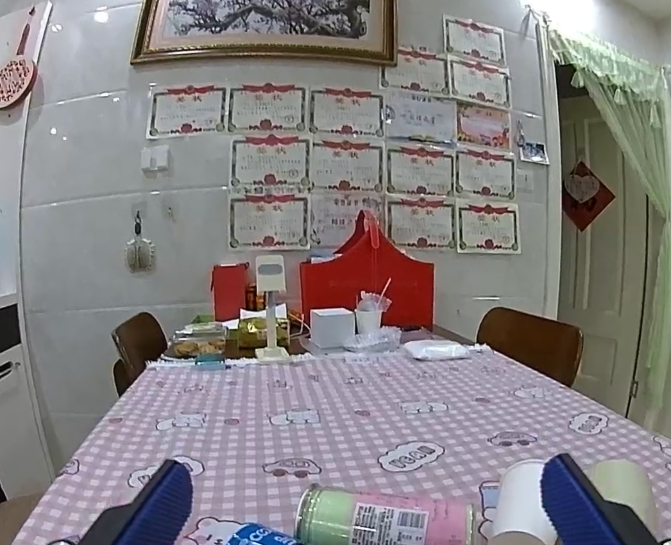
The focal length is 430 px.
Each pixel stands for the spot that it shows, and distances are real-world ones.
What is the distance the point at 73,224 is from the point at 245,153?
673 millimetres

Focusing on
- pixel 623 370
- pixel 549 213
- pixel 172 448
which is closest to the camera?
pixel 172 448

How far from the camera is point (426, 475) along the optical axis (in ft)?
1.47

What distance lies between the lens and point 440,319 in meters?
1.59

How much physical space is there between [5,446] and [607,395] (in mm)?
2981

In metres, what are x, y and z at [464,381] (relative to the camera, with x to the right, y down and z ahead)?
(0.252, 0.210, 0.790)

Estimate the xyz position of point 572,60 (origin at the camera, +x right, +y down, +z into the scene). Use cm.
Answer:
(104.8, -102.9, 158.6)

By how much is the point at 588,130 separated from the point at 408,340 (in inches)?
78.28

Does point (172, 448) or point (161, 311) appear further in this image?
point (161, 311)

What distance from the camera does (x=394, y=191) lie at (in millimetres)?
1530

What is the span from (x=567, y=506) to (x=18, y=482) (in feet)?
5.61

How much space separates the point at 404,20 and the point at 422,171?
2.135ft

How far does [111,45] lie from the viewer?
1.31m

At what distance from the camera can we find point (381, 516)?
27.5 cm

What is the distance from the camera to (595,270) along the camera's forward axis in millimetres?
2204

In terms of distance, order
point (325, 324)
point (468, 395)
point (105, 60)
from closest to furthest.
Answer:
1. point (468, 395)
2. point (325, 324)
3. point (105, 60)

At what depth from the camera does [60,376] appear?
134.8cm

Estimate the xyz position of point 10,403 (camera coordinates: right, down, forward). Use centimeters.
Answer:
(-117.3, 40.4, 114.5)

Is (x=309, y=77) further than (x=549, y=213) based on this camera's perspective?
No

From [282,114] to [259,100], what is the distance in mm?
101

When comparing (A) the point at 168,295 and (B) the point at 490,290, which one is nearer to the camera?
(A) the point at 168,295

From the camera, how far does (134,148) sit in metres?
1.36

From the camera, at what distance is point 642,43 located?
1712 millimetres
